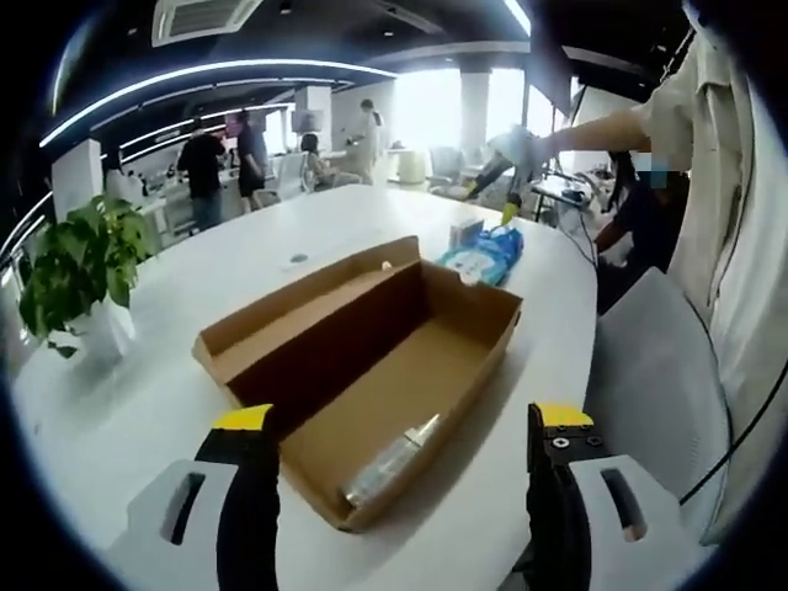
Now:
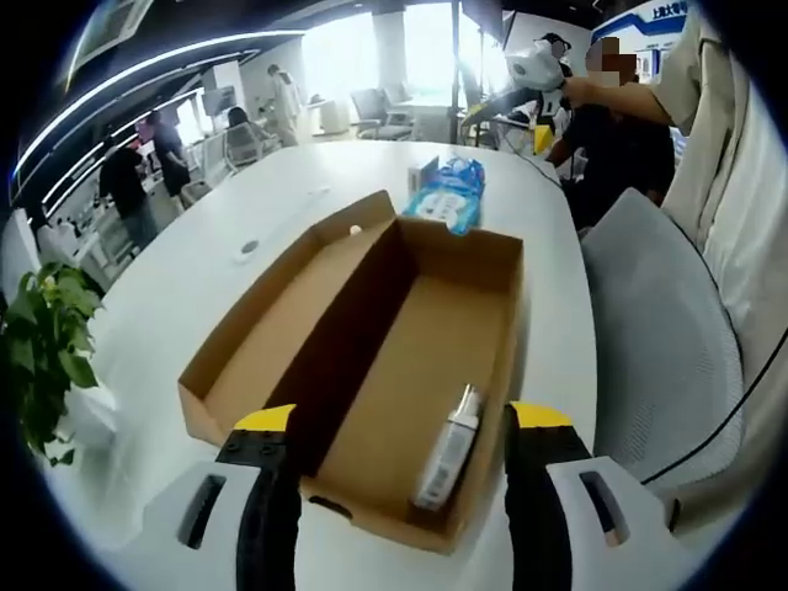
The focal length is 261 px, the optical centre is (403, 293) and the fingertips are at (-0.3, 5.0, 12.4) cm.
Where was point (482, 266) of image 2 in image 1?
[484, 319]
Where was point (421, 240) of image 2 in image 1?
[437, 285]
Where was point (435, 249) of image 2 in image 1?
[447, 295]
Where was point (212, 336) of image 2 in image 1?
[238, 313]
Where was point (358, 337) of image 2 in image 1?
[356, 350]
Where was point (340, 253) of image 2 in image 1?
[367, 280]
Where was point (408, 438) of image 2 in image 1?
[365, 442]
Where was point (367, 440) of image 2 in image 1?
[330, 431]
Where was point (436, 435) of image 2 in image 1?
[389, 444]
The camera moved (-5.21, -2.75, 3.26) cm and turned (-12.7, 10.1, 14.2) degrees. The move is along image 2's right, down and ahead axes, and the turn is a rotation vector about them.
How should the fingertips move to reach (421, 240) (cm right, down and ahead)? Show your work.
In image 1: (437, 285)
Lens distortion: small
With the camera's turn undone = (437, 285) rotated by (12.7, -10.1, -14.2) degrees = (381, 224)
Disparity in x = 381 - 421 = -40 px
Pixels from centre = 381 - 403 = -22 px
Depth = (focal length × move right - pixels from centre × move ahead) / disparity = (261 × (-5.21) - (-22) × 3.26) / (-40) = (-1359.81 - (-71.72)) / (-40) = -1288.09 / (-40) = 32.2 cm
Right of the camera ≈ 2.3 cm
Down from the camera ≈ -6.7 cm
Offset = (right, down, depth) - fingertips = (2.3, -6.7, 32.2) - (-0.3, 5.0, 12.4) = (2.6, -11.7, 19.8) cm
Between the fingers? no
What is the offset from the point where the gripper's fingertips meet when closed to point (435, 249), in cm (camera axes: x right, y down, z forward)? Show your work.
In image 1: (447, 295)
Lens distortion: small
With the camera's turn undone = (447, 295) rotated by (12.7, -10.1, -14.2) degrees = (393, 232)
Disparity in x = 393 - 435 = -42 px
Pixels from centre = 393 - 403 = -10 px
Depth = (focal length × move right - pixels from centre × move ahead) / disparity = (261 × (-5.21) - (-10) × 3.26) / (-42) = (-1359.81 - (-32.6)) / (-42) = -1327.21 / (-42) = 31.6 cm
Right of the camera ≈ 3.9 cm
Down from the camera ≈ -5.5 cm
Offset = (right, down, depth) - fingertips = (3.9, -5.5, 31.6) - (-0.3, 5.0, 12.4) = (4.2, -10.5, 19.2) cm
Between the fingers? no
